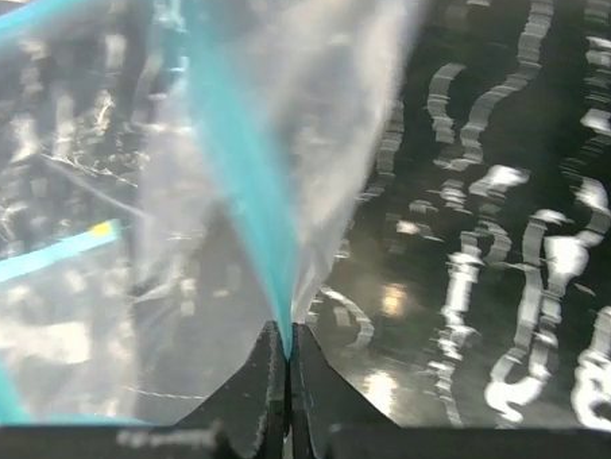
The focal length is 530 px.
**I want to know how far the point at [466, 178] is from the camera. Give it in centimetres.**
27.9 cm

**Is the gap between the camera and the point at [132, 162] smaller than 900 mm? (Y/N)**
Y

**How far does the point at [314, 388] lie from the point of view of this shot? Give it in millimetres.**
94 mm

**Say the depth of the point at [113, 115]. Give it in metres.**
0.412 m

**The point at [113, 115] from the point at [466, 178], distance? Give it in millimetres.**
274 mm

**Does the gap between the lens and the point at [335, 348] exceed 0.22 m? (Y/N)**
Y

